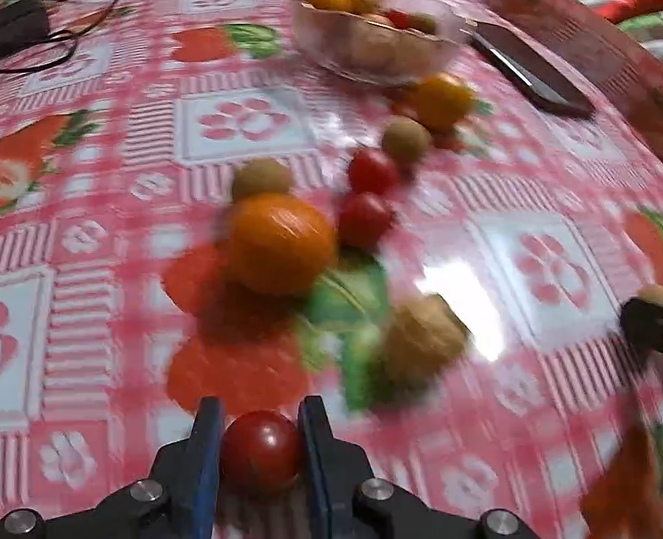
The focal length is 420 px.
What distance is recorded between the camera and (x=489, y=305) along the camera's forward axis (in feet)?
0.53

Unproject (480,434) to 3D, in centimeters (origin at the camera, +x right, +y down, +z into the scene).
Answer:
(5.2, 5.4, 12.8)

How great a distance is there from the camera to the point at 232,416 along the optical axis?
0.12 m

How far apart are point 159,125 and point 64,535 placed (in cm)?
20.6

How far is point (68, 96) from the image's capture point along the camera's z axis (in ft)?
0.74

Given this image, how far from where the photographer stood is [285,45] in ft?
0.93

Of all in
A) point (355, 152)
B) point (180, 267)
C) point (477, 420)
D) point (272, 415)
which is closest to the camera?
point (272, 415)

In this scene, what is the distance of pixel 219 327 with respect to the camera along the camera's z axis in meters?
0.14

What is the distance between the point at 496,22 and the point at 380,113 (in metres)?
0.33

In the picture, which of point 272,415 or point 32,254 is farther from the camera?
point 32,254

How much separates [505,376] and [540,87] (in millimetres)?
260

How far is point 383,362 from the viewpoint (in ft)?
0.44

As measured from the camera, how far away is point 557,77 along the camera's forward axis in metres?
0.31

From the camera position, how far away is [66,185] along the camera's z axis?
0.17 m

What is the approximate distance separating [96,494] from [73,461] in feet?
0.05

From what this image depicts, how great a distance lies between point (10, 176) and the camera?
0.18 m

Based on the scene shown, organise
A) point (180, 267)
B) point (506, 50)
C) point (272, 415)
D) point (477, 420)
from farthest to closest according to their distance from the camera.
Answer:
1. point (506, 50)
2. point (180, 267)
3. point (477, 420)
4. point (272, 415)

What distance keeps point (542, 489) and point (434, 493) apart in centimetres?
4.2

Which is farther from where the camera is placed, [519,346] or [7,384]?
[519,346]

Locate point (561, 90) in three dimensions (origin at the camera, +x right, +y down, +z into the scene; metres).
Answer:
(0.202, -0.153, 0.296)

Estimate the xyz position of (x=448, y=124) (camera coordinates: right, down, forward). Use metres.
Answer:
(0.067, -0.081, 0.218)

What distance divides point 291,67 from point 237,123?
0.260 ft

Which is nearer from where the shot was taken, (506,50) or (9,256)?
(9,256)
